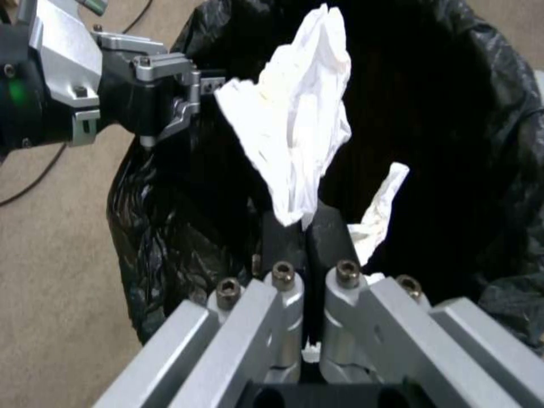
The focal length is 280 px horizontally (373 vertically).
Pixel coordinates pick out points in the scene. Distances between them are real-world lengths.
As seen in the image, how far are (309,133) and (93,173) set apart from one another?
70.0 cm

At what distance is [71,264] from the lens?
0.585 metres

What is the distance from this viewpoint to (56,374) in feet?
1.686

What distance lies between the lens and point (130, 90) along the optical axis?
0.536 ft

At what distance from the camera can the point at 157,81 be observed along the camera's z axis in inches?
6.61

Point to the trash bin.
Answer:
[169,243]

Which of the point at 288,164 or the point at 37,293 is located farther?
the point at 37,293

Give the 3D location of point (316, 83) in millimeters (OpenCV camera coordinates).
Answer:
(20, -42, 125)

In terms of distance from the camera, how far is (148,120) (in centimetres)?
17.0

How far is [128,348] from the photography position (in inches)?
20.47

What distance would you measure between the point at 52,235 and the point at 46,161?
0.161 metres

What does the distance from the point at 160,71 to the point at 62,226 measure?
1.997 feet

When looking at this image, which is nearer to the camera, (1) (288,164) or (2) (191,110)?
(1) (288,164)

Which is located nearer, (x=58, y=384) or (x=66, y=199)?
(x=58, y=384)

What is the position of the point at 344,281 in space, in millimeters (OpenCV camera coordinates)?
(24, 19, 94)

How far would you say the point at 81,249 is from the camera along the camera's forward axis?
23.46 inches

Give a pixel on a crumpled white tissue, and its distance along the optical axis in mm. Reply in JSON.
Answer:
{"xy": [295, 130], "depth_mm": 122}

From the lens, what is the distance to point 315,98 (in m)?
0.125

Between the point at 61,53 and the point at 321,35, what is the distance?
13.2 centimetres
